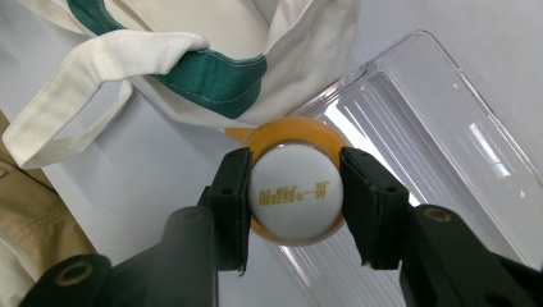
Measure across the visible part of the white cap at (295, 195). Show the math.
Actual span ~ 3.0 cm
Endpoints: (295, 145), (295, 239)
Apparent span = 239 - 145 = 94 px
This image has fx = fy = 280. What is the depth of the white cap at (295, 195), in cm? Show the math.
Distance = focal length * actual span / apparent span = 280 * 3.0 / 94 = 8.9 cm
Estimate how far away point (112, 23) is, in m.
0.14
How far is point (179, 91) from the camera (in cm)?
15.0
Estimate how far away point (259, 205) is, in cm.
8.6
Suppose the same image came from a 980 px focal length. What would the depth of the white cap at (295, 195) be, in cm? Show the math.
Distance = focal length * actual span / apparent span = 980 * 3.0 / 94 = 31.3 cm
